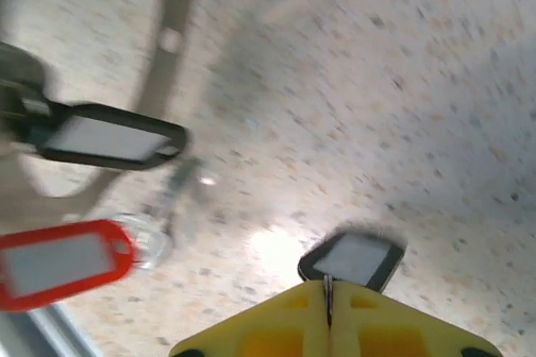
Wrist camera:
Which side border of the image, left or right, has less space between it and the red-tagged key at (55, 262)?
Left.

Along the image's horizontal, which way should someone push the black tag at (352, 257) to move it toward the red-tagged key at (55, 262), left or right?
Left.

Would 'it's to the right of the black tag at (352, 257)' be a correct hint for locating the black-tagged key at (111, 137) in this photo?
No.

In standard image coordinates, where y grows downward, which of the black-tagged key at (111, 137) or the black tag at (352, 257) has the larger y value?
The black tag.

